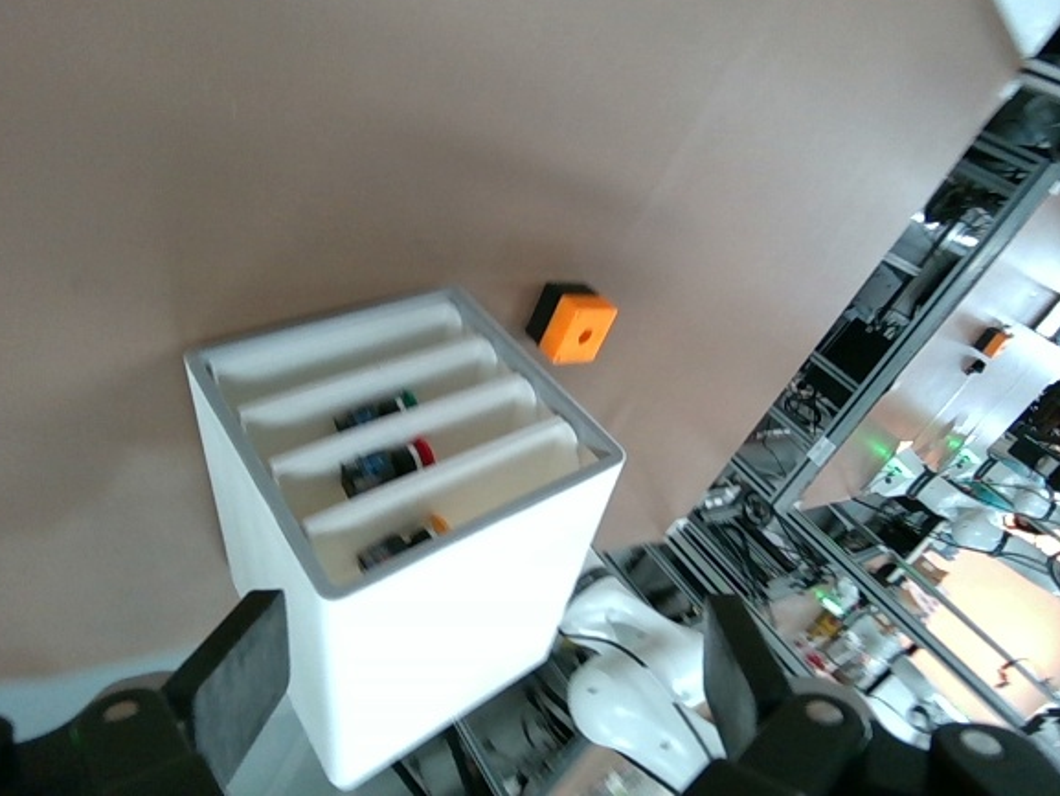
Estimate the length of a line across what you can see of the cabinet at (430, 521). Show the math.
Actual size ≈ 43.4 cm
Edges: (333, 317), (508, 685)
Apparent size = √((508 − 333)² + (685 − 317)²) = 407 px
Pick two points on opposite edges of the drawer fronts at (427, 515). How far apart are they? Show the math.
Actual size ≈ 42.8 cm
Edges: (334, 319), (508, 683)
Apparent size = √((508 − 334)² + (683 − 319)²) = 403 px
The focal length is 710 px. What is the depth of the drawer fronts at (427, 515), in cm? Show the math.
Depth = focal length × actual size ÷ apparent size = 710 × 42.8 ÷ 403 = 75.4 cm
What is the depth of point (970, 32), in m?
1.111
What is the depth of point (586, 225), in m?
0.854
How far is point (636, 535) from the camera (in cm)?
158.2
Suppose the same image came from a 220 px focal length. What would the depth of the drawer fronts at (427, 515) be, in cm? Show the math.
Depth = focal length × actual size ÷ apparent size = 220 × 42.8 ÷ 403 = 23.4 cm
